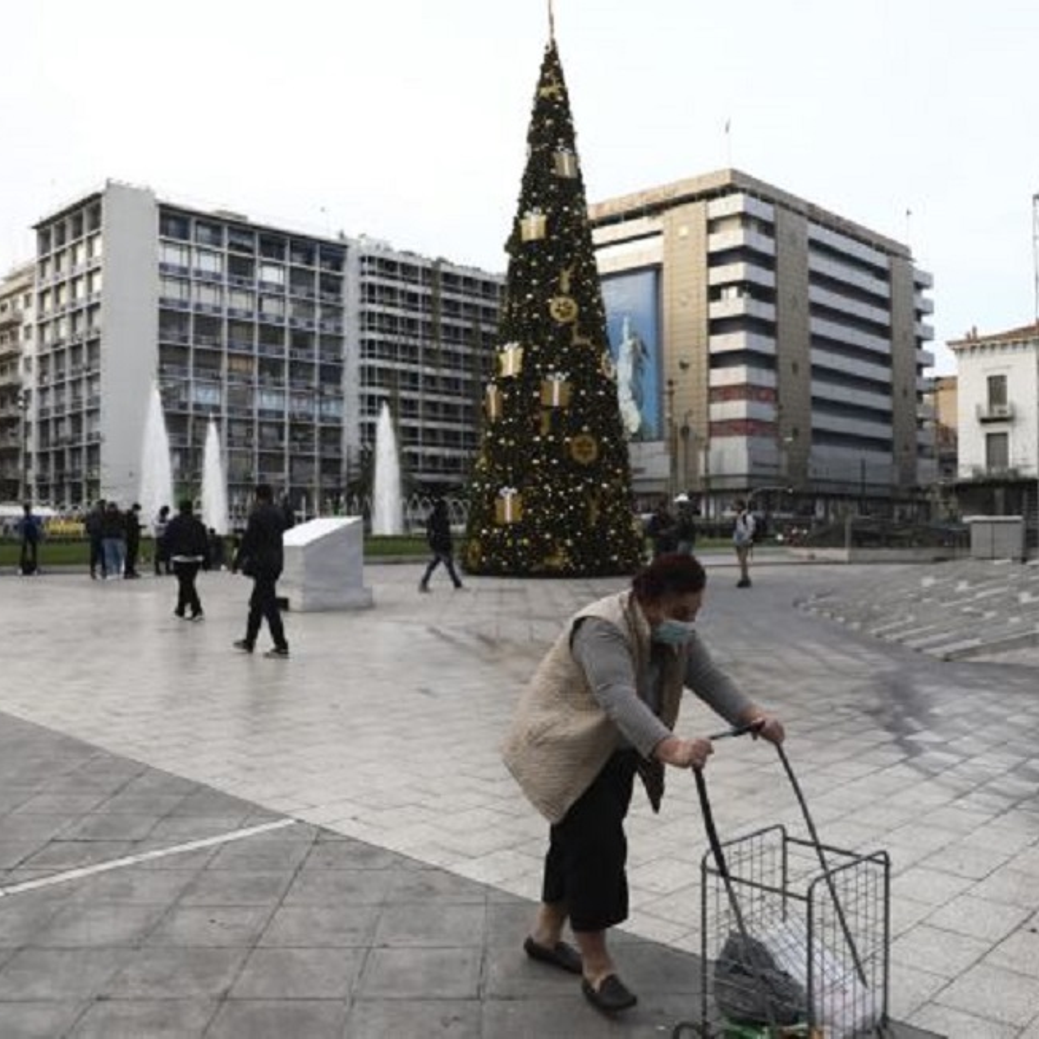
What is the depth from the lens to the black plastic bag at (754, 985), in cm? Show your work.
Edges: (744, 933), (745, 1025)
True span across the view: about 23.9 cm
Apparent span = sqrt((745 - 744)^2 + (1025 - 933)^2) = 92 px
Focal length: about 1070 px
Distance from the camera = focal length * true span / apparent span = 1070 * 23.9 / 92 = 278.0 cm
